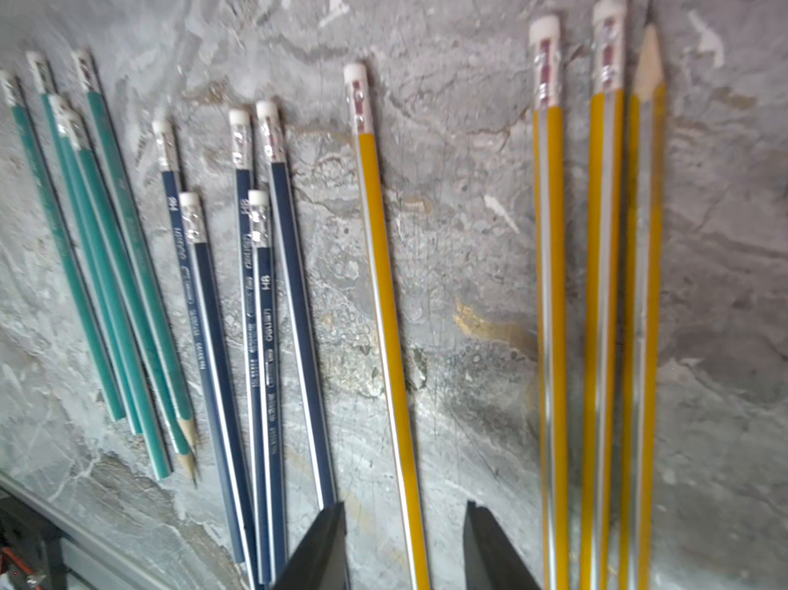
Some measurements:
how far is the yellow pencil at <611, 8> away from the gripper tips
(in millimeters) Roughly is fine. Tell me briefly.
About 126mm from the yellow pencil at <611, 8>.

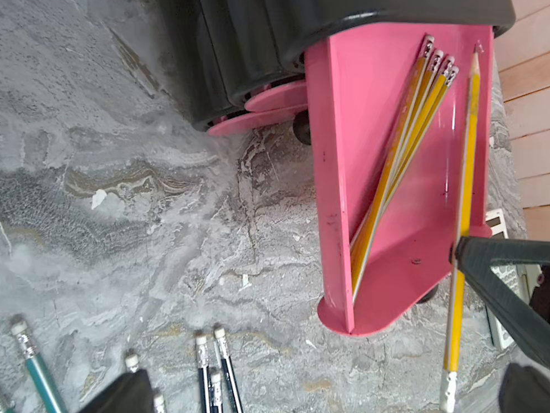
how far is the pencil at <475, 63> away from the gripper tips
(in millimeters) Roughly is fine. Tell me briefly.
About 246mm from the pencil at <475, 63>.

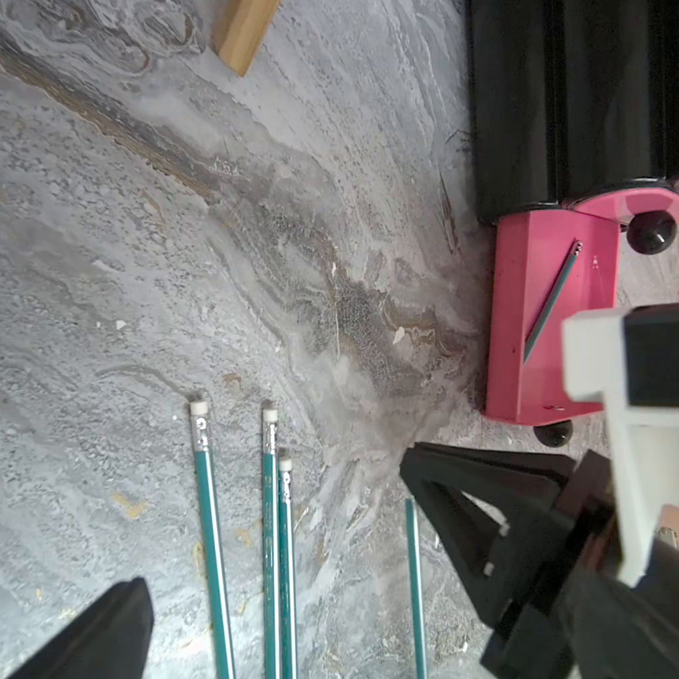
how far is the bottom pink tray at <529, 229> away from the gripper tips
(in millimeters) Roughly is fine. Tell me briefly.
About 259mm from the bottom pink tray.

